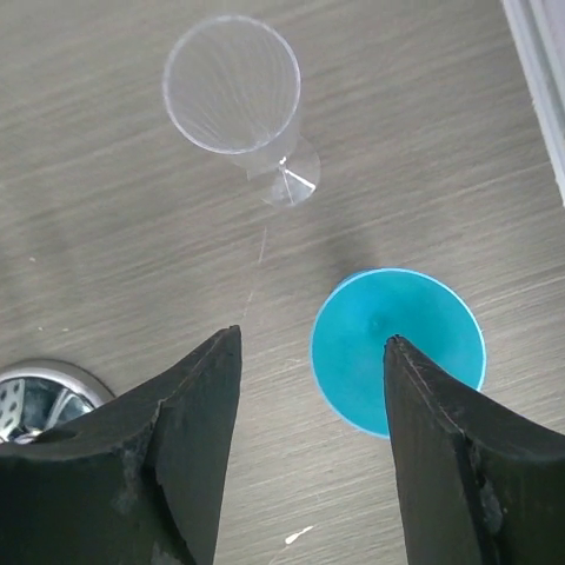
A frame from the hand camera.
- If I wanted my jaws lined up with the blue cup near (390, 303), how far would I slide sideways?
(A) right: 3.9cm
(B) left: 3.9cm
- A
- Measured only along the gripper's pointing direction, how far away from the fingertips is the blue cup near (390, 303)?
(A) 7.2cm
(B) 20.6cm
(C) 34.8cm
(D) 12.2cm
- A
